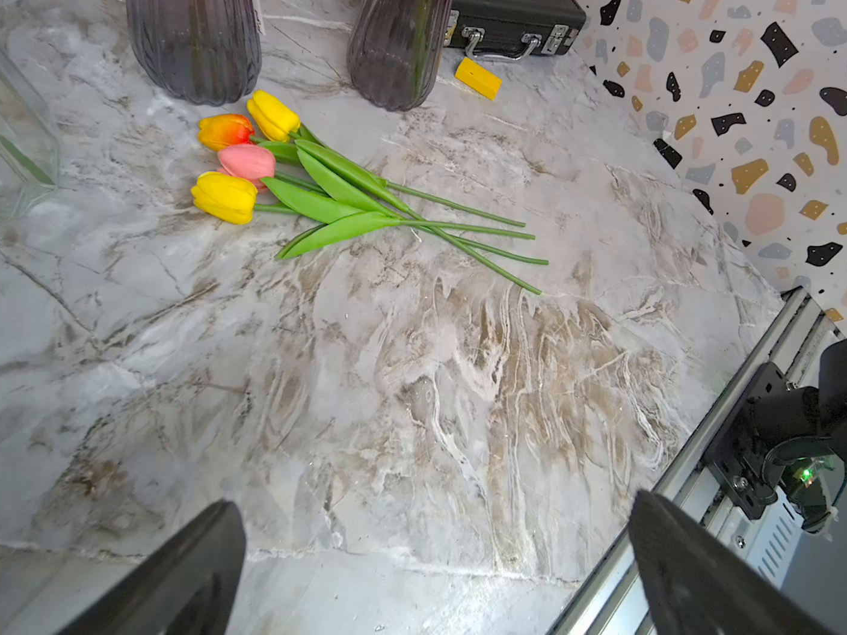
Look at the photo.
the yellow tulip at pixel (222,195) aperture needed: 3.1cm
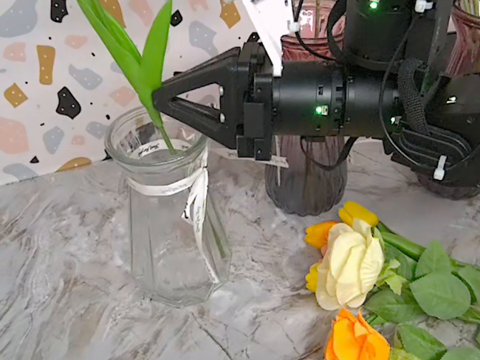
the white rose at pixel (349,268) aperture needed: 5.6cm
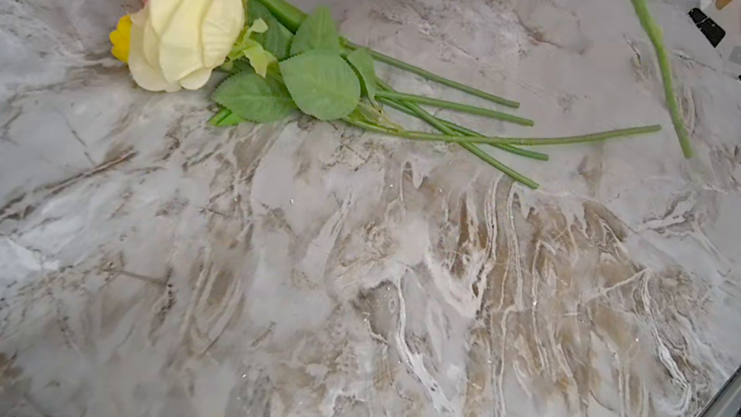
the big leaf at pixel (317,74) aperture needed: 4.4cm
